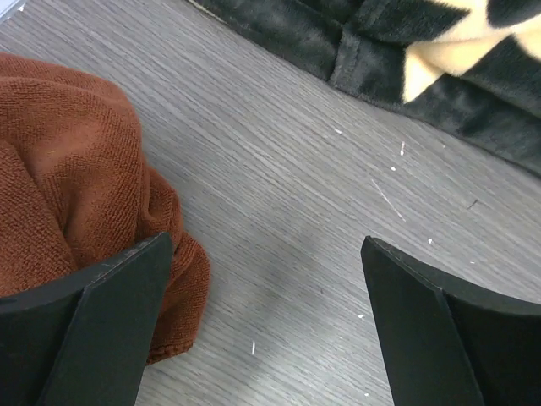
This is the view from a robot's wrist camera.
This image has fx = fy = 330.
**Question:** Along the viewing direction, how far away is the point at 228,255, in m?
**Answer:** 0.192 m

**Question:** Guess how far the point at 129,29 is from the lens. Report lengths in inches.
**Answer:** 8.0 in

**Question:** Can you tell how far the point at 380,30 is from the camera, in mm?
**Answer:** 194 mm

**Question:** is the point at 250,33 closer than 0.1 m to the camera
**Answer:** No

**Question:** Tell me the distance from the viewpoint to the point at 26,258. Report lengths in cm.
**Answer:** 11.1 cm

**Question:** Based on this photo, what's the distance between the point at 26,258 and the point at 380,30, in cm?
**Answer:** 20.8 cm

